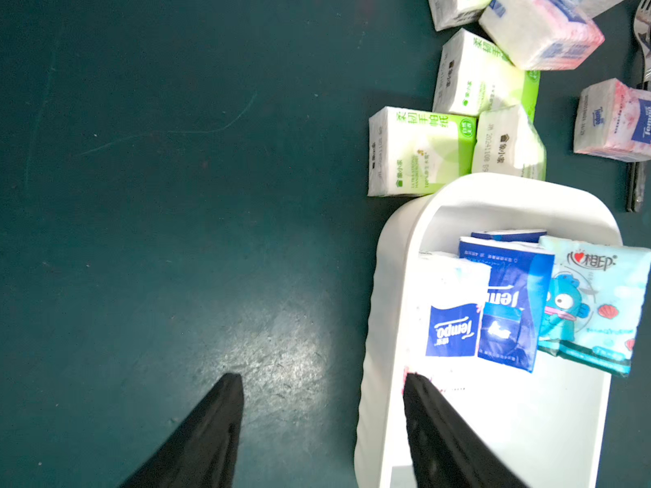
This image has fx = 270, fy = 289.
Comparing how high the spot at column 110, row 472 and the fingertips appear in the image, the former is lower.
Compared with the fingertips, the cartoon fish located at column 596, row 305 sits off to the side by 161 millimetres to the right.
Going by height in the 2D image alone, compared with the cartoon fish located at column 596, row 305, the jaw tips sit lower.
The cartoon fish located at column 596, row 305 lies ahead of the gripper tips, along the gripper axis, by 65 millimetres.
